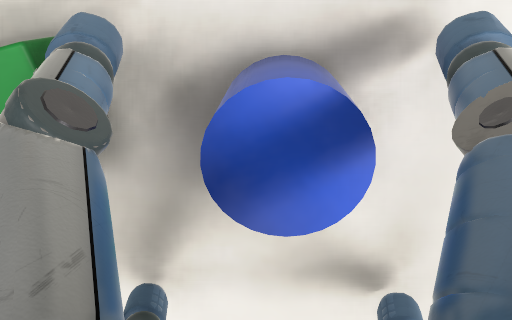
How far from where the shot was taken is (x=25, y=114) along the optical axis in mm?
68

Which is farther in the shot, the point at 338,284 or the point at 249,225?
the point at 338,284

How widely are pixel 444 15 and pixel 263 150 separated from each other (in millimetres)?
97

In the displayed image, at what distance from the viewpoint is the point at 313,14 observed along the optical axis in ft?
0.472

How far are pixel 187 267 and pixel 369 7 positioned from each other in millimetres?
166

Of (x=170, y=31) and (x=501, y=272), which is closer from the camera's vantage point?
(x=501, y=272)

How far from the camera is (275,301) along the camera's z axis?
212 millimetres

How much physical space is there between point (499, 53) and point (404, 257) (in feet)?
0.445

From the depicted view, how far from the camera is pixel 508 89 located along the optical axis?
0.074 meters

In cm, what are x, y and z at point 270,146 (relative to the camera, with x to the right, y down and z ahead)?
(0.5, -0.5, 11.6)

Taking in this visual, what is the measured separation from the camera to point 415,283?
201 mm

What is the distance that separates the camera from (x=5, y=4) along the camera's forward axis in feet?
0.488

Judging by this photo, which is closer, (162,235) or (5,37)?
(5,37)

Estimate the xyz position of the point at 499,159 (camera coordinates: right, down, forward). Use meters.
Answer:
(0.044, 0.000, 0.063)

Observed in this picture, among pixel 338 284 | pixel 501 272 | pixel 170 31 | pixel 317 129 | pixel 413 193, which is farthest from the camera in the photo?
pixel 338 284

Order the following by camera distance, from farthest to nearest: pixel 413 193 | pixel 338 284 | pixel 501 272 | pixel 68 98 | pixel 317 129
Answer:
pixel 338 284, pixel 413 193, pixel 317 129, pixel 68 98, pixel 501 272

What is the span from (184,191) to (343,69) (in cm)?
10.0

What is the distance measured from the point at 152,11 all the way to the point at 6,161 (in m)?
0.105

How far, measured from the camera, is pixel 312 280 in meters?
0.204

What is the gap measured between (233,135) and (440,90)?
0.331 ft

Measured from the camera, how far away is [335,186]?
0.396 feet

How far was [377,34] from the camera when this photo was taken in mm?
146

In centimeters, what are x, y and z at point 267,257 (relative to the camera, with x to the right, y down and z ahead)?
(0.7, 5.6, 19.8)
